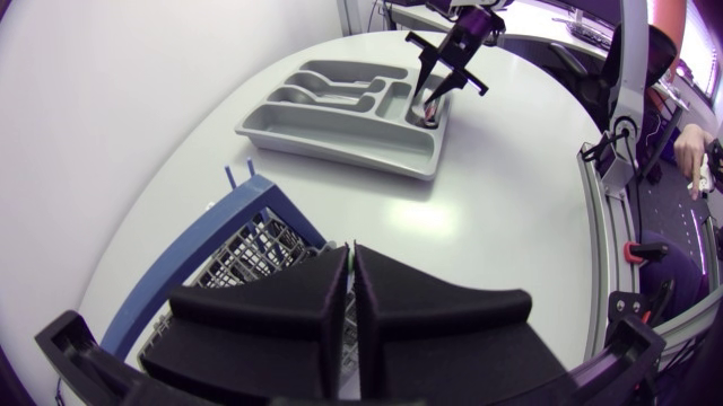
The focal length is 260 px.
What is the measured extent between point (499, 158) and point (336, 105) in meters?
0.320

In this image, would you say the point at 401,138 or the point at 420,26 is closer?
the point at 401,138

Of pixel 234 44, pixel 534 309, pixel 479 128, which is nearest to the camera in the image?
pixel 534 309

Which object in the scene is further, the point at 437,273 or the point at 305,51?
the point at 305,51

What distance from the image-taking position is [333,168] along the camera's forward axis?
1.343ft

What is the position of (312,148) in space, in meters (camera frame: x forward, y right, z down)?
(0.383, -0.059, -0.054)

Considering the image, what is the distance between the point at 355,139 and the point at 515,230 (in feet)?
0.974

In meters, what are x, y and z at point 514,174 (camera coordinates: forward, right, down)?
(0.344, 0.257, -0.015)

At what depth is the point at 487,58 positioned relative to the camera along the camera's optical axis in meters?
0.593

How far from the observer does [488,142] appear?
39.2 centimetres

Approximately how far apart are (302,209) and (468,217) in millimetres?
234

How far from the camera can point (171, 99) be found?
1.677 ft

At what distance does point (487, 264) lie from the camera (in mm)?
271

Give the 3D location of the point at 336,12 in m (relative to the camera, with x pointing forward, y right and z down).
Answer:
(1.094, -0.075, -0.873)

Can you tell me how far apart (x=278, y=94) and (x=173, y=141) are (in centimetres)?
32.7

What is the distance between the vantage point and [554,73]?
82.2cm

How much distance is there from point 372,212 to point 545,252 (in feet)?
0.820

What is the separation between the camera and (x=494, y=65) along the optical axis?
56.0 cm

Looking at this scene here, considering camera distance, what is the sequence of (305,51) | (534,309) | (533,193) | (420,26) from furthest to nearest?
(420,26)
(305,51)
(533,193)
(534,309)

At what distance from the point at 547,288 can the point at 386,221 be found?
0.777 ft

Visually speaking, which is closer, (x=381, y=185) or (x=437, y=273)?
(x=437, y=273)

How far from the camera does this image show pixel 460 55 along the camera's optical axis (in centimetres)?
30.8

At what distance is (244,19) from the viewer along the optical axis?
0.642 metres
